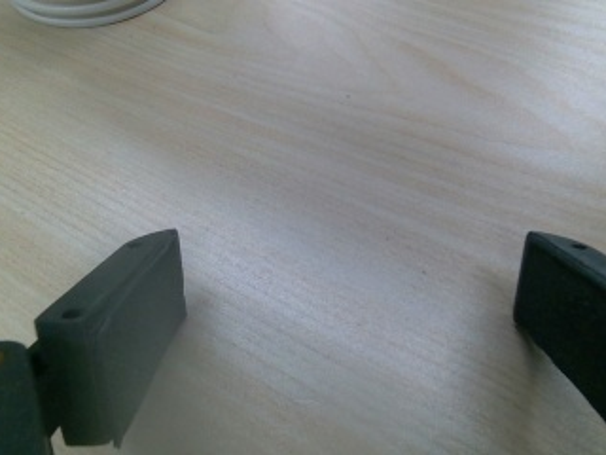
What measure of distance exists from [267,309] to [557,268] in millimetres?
64

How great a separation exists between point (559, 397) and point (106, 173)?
13.3 centimetres

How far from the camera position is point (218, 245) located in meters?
0.111

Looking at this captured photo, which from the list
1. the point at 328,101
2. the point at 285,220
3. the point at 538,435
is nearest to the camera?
the point at 538,435

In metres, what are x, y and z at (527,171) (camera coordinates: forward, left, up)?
(0.121, -0.067, 0.017)

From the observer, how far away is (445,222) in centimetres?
11.3

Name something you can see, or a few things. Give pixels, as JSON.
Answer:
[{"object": "cups", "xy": [84, 8]}]

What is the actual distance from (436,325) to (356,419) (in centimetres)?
2.9

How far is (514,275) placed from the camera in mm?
105

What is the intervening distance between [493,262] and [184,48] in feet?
0.415

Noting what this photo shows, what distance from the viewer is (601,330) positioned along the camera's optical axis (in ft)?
0.216

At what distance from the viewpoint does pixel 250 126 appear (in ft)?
0.430

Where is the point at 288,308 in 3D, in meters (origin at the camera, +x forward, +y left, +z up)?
(0.102, 0.003, -0.020)

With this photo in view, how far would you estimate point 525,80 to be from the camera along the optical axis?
0.455 feet

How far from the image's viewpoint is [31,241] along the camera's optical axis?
11.3 cm

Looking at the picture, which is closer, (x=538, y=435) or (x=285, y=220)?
(x=538, y=435)

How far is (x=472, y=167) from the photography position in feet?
0.399

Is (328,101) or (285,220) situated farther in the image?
(328,101)
